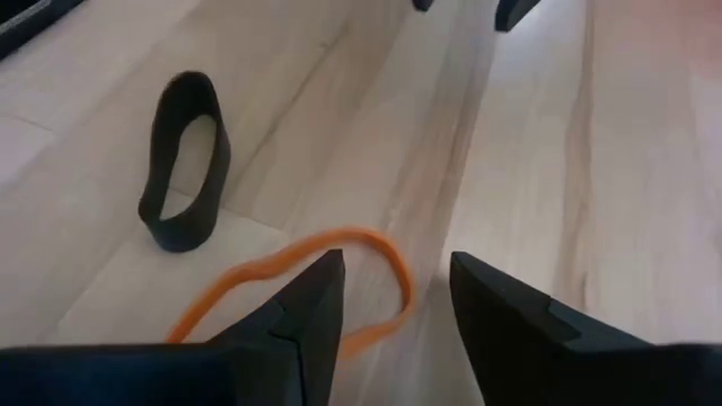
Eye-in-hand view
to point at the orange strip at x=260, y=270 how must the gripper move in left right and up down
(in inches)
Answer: left 1.6 in, down 0.0 in
